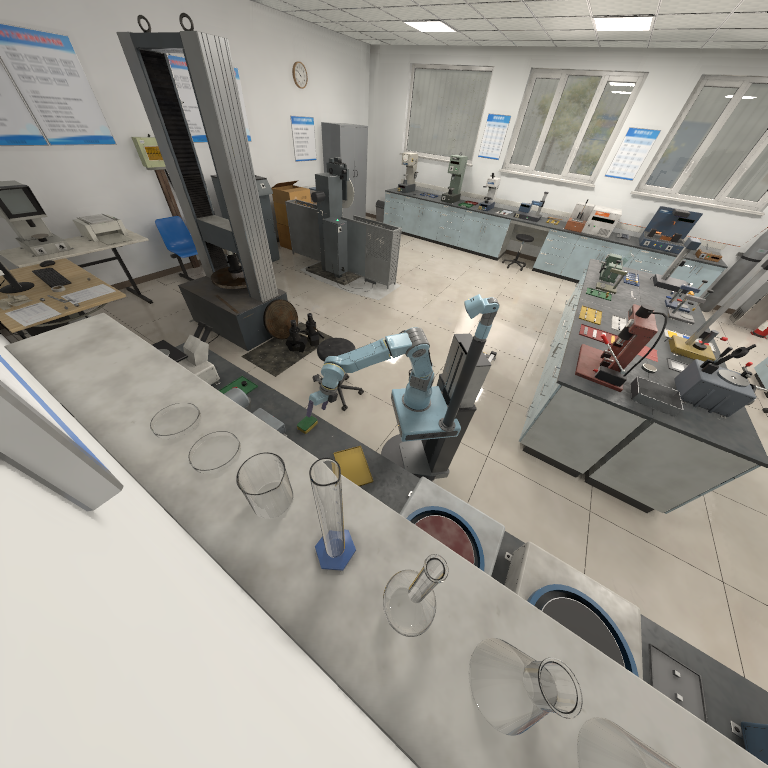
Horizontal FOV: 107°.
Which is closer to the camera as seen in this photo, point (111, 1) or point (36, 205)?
point (36, 205)

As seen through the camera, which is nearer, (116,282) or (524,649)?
(524,649)

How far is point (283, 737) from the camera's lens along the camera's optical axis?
0.076 meters

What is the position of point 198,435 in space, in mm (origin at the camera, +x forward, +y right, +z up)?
(576, -382, -106)

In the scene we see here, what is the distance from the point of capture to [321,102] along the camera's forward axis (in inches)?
201.87

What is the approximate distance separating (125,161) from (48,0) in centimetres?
115.7

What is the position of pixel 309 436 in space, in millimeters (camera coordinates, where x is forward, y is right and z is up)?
(1443, -384, -271)

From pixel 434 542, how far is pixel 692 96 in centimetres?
694.4

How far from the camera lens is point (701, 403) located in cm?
182.3

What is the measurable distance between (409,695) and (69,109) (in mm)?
5228

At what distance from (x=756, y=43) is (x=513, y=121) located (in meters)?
2.756

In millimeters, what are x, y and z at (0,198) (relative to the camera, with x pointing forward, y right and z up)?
(2457, -3365, 1627)

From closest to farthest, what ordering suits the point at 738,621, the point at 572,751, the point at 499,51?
the point at 572,751 < the point at 738,621 < the point at 499,51

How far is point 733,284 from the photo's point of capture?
446.7 centimetres

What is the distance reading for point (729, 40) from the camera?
329.5 cm

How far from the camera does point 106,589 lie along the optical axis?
0.064 m

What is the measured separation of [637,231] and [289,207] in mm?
5991

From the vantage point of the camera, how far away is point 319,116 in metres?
5.211

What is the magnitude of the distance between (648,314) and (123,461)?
254.3 centimetres

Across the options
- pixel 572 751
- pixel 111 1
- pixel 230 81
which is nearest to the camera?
pixel 572 751

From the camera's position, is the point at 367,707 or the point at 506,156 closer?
the point at 367,707

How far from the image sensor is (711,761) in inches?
12.72

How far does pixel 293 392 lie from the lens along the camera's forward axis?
2.732 m
